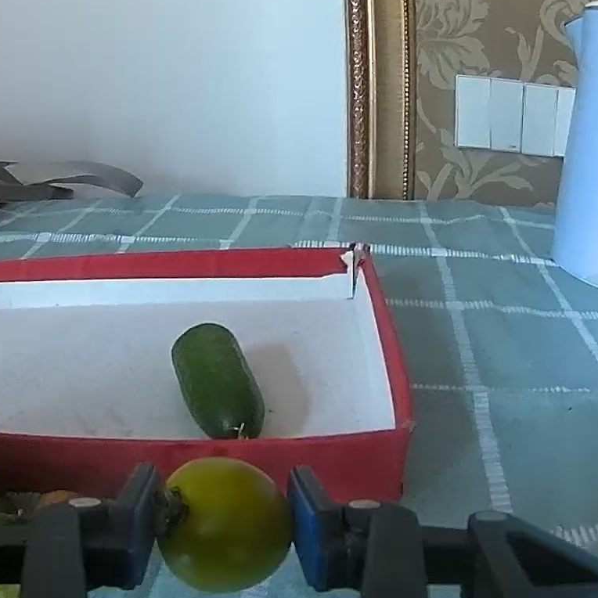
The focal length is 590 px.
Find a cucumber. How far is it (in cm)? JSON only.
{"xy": [221, 392], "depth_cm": 24.5}
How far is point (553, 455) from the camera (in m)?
0.230
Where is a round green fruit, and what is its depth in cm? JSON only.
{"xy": [229, 523], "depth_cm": 11.7}
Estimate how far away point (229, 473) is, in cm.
12.4
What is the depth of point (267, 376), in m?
0.299
